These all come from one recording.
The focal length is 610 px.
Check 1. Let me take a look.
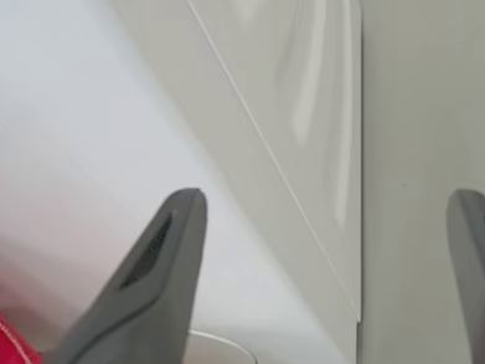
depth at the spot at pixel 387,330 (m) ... 0.484
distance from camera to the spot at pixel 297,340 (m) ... 0.397
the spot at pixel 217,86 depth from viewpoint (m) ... 0.278
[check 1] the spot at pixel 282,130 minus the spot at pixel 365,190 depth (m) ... -0.221
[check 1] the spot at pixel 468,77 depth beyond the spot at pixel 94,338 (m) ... 0.546
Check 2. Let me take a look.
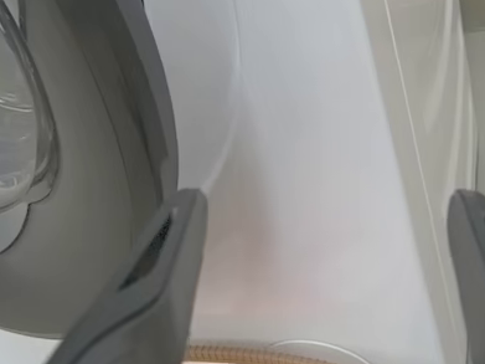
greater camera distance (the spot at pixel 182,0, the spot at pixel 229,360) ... spot at pixel 229,360
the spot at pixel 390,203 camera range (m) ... 0.391
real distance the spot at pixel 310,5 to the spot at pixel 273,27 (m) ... 0.026
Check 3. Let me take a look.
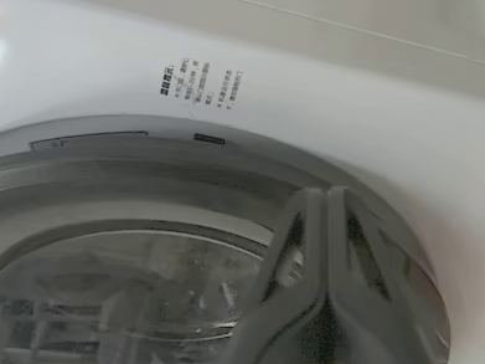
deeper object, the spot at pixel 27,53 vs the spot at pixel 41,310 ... spot at pixel 41,310
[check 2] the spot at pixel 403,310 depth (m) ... 0.458
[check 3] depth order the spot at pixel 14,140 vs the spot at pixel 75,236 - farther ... spot at pixel 75,236
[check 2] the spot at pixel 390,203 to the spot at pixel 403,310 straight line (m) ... 0.111
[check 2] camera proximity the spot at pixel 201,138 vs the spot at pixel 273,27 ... spot at pixel 273,27
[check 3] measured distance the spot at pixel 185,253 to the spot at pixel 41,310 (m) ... 0.160
